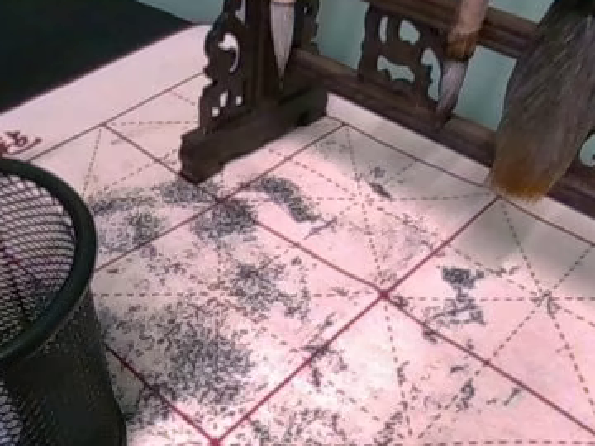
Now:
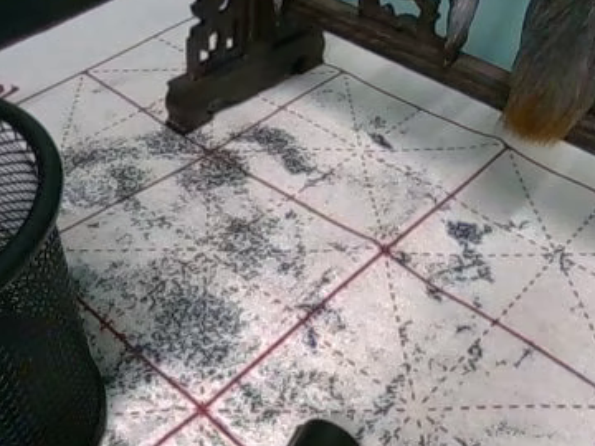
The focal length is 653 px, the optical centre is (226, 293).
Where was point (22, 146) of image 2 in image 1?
[59, 210]
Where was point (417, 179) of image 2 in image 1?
[414, 226]
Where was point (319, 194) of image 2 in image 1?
[323, 241]
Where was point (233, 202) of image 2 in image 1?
[243, 249]
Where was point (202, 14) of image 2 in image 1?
[214, 75]
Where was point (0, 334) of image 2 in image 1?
[42, 379]
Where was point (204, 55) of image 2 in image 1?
[215, 111]
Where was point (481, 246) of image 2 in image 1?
[474, 291]
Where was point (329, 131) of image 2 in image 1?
[332, 181]
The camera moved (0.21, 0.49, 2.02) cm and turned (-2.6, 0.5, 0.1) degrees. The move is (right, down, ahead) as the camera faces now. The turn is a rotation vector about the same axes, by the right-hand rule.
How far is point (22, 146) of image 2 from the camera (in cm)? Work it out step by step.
Same point in image 1: (59, 210)
Lens distortion: small
Without the rotation = (59, 210) rotated by (2.6, -0.5, -0.1) degrees = (52, 180)
Shift in y = 180 - 146 = 34 px
Pixels from centre = 180 - 293 = -113 px
Depth = (focal length × move down - pixels from centre × move ahead) / shift = (653 × 0.49 - (-113) × 2.02) / 34 = (319.97 - (-228.26)) / 34 = 548.23 / 34 = 16.1 cm
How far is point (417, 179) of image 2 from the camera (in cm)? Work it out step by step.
Same point in image 1: (414, 226)
Lens distortion: small
Without the rotation = (414, 226) rotated by (2.6, -0.5, -0.1) degrees = (409, 196)
Shift in y = 196 - 179 = 17 px
Pixels from centre = 196 - 293 = -97 px
Depth = (focal length × move down - pixels from centre × move ahead) / shift = (653 × 0.49 - (-97) × 2.02) / 17 = (319.97 - (-195.94)) / 17 = 515.91 / 17 = 30.3 cm
